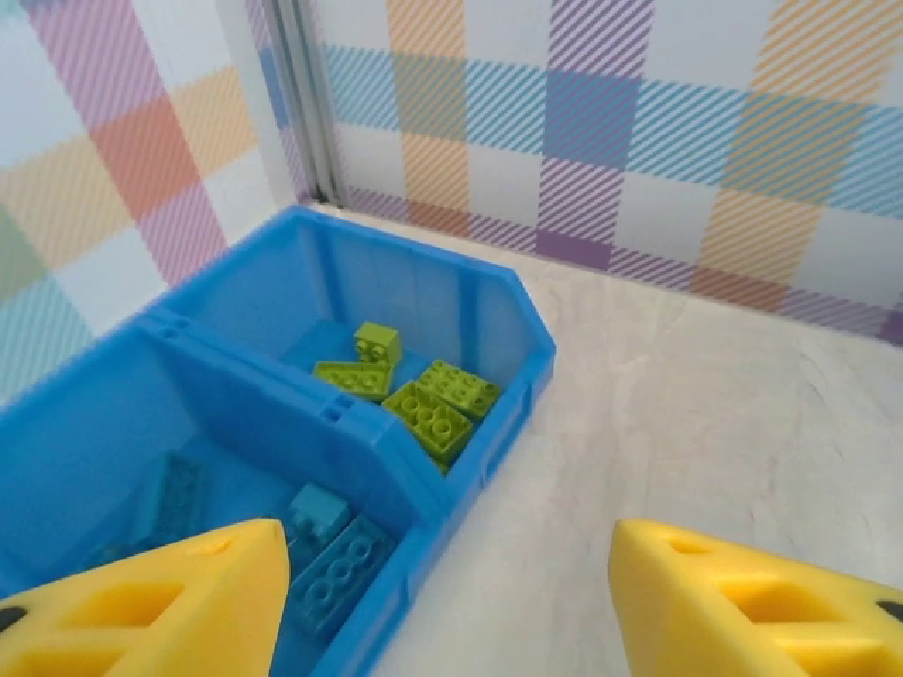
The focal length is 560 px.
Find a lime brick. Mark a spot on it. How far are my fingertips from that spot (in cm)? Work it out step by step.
Where the fingertips would meet: pixel (448, 549), depth ≈ 9.3 cm
Lime brick: pixel (377, 344), depth ≈ 44.7 cm
Forward = object depth − fingertip depth = 44.7 − 9.3 = 35.4 cm
Right of the fingertips ≈ -5.4 cm
Down from the fingertips ≈ -3.2 cm
Total distance = √(forward² + right² + down²) = √(35.4² + (-5.4)² + (-3.2)²) = 36.0 cm
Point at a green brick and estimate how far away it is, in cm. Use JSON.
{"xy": [466, 391], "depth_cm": 42.7}
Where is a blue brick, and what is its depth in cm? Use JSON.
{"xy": [325, 595], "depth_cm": 31.5}
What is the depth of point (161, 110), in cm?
51.8
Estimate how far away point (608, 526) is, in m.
0.36
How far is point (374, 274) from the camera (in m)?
0.44
